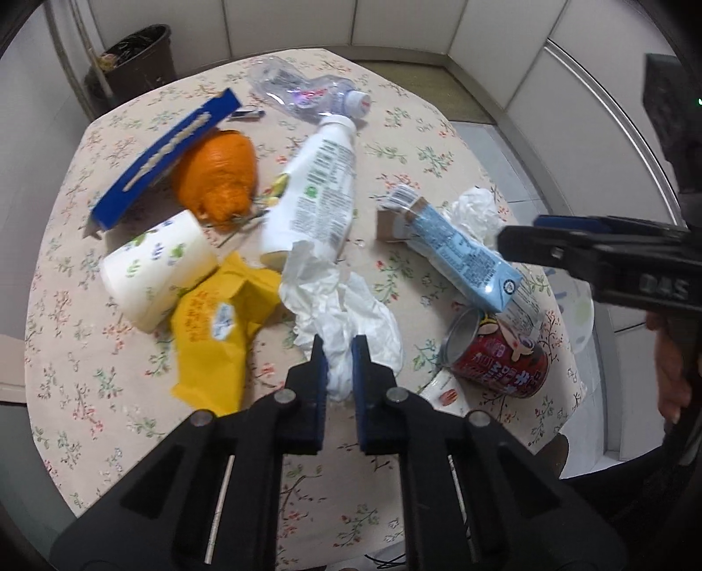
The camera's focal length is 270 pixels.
Input: Please tell me the depth of the surface at (540, 446) as seen from the camera.
Output: 171mm
Input: Is the distance from the camera to the surface at (329, 271) smaller than the distance from the camera to the surface at (400, 113)?
Output: yes
Input: Let me know the depth of the crumpled tissue located at (347, 308).
Output: 133mm
Input: Which sits closer to the camera, the surface at (219, 366) or the surface at (528, 210), in this frame?
Output: the surface at (219, 366)
Input: Depth estimate for the surface at (218, 224), please.
Output: 205mm
Input: What's the depth to the surface at (326, 161)?
Output: 206mm
Input: How far is the surface at (219, 366) located from the crumpled tissue located at (347, 308)?
Output: 89mm
